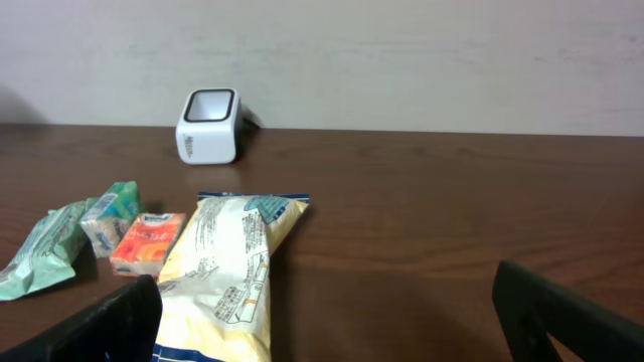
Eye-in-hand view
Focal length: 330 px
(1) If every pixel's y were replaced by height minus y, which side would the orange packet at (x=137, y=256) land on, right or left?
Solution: left
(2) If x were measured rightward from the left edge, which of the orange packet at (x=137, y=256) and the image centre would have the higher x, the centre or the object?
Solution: the centre
